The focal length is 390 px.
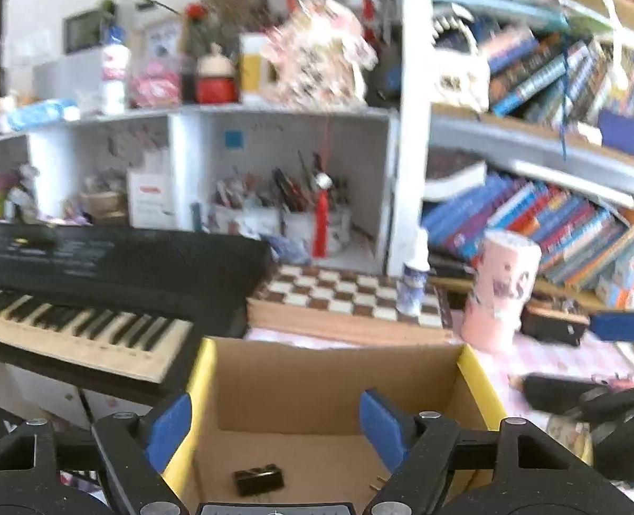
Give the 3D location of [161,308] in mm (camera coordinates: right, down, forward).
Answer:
(-225, 71, 536)

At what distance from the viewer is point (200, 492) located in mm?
261

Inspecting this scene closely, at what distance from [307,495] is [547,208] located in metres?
0.630

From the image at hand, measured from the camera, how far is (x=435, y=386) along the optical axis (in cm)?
34.4

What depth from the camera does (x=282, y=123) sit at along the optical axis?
85.7cm

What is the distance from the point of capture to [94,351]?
443mm

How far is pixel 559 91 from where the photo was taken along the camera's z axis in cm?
56.2

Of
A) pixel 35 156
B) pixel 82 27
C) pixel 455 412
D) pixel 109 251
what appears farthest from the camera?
pixel 82 27

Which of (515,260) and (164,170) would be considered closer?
(515,260)

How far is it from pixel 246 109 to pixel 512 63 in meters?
0.463

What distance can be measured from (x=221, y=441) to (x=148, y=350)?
0.177 metres

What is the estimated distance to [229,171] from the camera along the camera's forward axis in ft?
2.768

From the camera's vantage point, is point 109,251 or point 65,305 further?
point 109,251

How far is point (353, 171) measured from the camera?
847 millimetres

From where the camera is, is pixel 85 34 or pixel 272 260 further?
pixel 85 34

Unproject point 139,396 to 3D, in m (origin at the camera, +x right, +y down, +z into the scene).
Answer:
(-0.210, 0.164, 0.414)

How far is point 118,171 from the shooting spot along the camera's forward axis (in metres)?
0.920

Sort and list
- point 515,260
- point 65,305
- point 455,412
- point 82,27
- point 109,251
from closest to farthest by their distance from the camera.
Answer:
point 455,412
point 515,260
point 65,305
point 109,251
point 82,27

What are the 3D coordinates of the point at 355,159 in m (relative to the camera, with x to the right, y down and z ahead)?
(0.085, -0.215, 0.841)

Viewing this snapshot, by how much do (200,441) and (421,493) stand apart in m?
0.249

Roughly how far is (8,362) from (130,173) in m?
0.463

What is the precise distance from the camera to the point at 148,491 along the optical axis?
0.058 m

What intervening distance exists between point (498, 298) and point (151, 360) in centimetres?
46.2
